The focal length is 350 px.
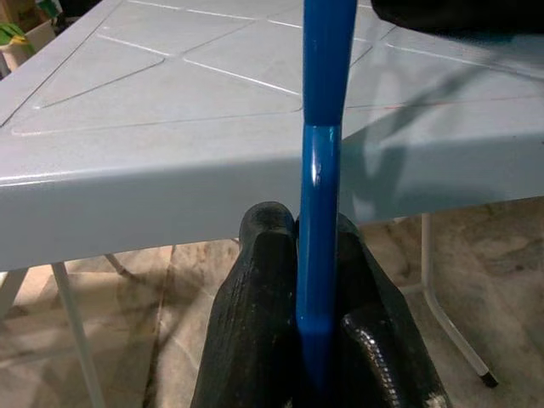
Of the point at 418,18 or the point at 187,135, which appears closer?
the point at 187,135

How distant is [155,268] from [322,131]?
1059mm

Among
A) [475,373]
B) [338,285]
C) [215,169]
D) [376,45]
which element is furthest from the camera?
[475,373]

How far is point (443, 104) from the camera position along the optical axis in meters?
0.172

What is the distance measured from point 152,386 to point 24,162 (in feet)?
2.690

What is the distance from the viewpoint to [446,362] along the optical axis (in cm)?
80.3

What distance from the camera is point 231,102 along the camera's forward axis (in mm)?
183

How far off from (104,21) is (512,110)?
36.2 centimetres

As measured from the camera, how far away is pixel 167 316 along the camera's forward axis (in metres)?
0.922

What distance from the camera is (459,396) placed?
0.751m

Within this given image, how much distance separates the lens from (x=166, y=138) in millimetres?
154

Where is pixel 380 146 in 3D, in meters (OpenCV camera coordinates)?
(0.044, -0.023, 0.144)

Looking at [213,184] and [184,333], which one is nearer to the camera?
[213,184]

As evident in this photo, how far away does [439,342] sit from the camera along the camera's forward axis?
836mm

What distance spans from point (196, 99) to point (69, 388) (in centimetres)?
89.4

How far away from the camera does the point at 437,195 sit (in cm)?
15.4

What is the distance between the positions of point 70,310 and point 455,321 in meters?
0.883

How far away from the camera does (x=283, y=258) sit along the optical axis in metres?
0.069

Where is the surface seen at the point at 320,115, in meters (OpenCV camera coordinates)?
(0.008, -0.015, 0.061)

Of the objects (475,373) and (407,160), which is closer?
(407,160)

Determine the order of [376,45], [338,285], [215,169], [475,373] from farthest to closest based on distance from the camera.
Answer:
[475,373] > [376,45] > [215,169] > [338,285]

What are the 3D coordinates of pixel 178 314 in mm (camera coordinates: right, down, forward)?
(-255, 299, 925)

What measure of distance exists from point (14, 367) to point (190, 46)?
94.4 cm
